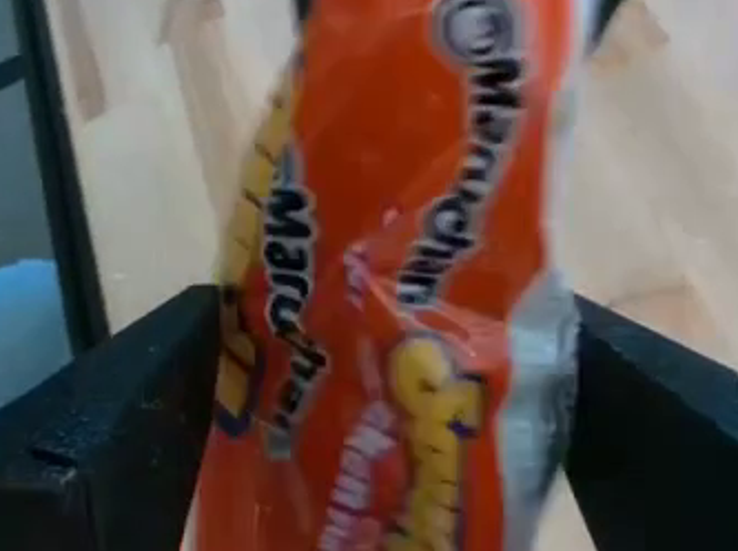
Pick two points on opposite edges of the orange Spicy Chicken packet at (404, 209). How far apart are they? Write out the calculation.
Real span ≈ 3.7 cm
Edges: (243, 194), (543, 223)
Span in the image = √((543 − 243)² + (223 − 194)²) = 301 px
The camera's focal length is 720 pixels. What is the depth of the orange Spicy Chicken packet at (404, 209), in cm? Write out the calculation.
Distance = focal length × real span ÷ span in the image = 720 × 3.7 ÷ 301 = 8.9 cm
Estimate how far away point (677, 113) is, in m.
0.290
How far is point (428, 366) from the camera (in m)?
0.081
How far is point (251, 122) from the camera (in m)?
0.342
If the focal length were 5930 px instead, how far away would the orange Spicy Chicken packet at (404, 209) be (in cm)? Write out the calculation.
Distance = focal length × real span ÷ span in the image = 5930 × 3.7 ÷ 301 = 72.9 cm
